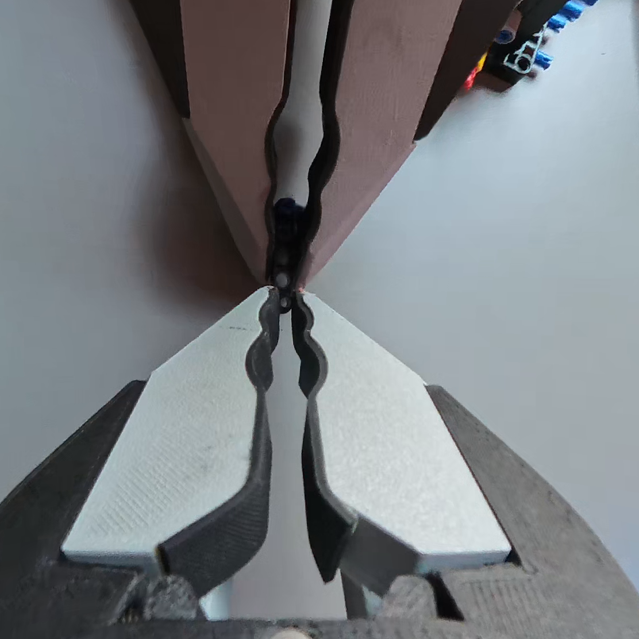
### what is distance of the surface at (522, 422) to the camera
The depth is 0.194 m.

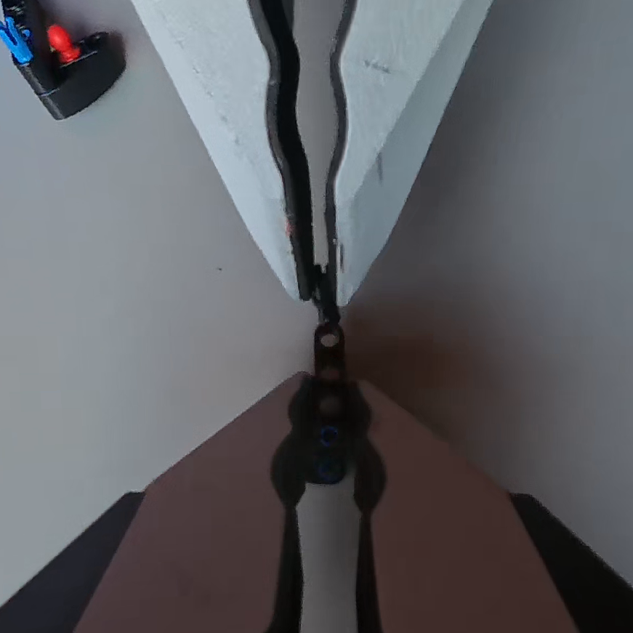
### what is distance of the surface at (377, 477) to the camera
The depth is 0.097 m.

